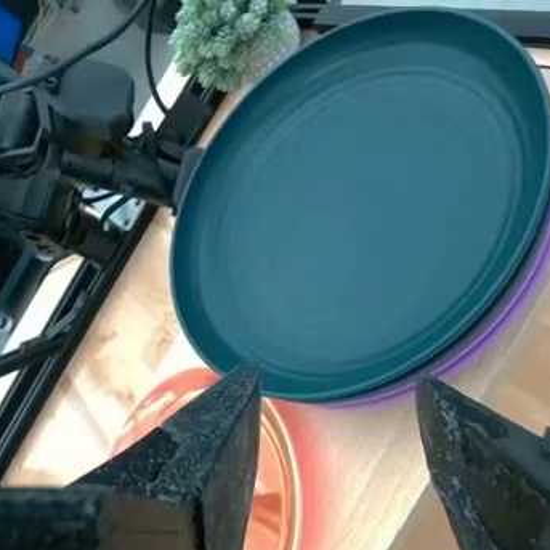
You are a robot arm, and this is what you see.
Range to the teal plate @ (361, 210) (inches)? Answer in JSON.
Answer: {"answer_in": 9.7}
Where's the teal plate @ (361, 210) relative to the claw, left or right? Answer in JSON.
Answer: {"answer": "right"}
